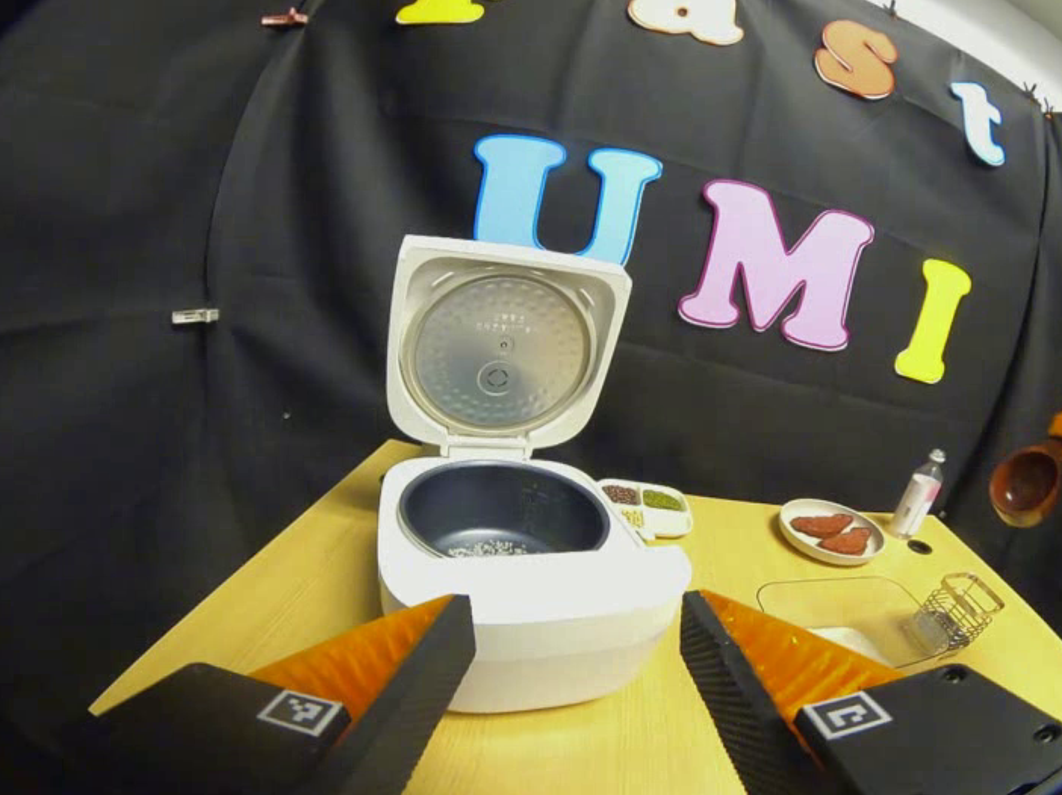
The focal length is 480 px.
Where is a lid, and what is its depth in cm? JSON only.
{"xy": [506, 313], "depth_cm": 46.3}
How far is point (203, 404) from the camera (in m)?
0.746
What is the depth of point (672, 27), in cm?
67.2
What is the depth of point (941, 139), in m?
0.682
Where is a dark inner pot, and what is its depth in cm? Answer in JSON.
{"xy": [486, 510], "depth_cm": 53.9}
